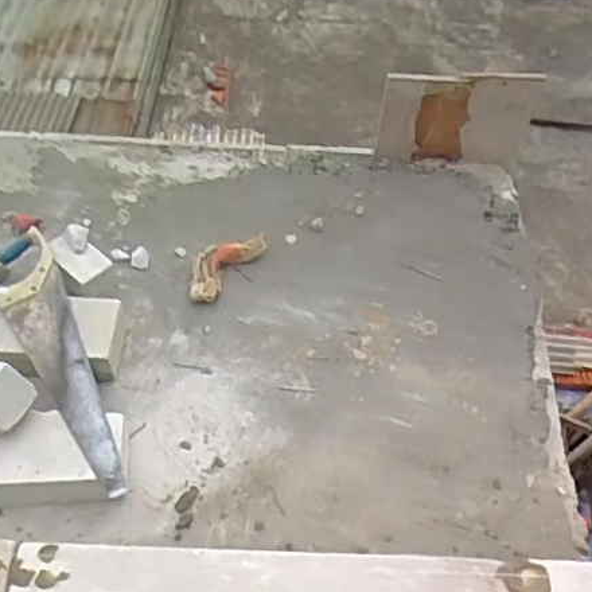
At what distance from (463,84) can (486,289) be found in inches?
15.59

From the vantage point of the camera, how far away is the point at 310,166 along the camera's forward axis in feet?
5.240

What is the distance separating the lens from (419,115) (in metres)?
1.541

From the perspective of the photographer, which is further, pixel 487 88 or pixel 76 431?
pixel 487 88

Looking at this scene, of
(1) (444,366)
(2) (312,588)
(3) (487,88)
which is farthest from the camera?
(3) (487,88)

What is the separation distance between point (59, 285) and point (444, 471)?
0.718 meters

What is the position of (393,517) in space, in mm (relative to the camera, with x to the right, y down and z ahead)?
(151, 343, 1183)

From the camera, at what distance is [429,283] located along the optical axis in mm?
1454

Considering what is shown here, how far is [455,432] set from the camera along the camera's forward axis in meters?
1.275

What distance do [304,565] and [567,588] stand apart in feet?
1.025

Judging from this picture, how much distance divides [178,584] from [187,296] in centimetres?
61.7

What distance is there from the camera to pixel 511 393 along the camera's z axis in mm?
1332

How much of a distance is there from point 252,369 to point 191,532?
297 millimetres

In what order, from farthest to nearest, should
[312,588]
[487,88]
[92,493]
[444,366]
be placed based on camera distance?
[487,88] → [444,366] → [92,493] → [312,588]

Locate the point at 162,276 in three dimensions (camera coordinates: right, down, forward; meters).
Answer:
(-0.253, -0.037, 1.439)

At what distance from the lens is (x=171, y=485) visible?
47.25 inches

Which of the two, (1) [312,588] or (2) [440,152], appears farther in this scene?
(2) [440,152]

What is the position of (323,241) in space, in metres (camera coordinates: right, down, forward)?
(0.053, -0.106, 1.494)

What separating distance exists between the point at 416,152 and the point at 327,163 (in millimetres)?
195

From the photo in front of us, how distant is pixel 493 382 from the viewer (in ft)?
4.414

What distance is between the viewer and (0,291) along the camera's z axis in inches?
50.59

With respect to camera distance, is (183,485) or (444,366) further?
(444,366)

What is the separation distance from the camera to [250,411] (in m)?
1.281
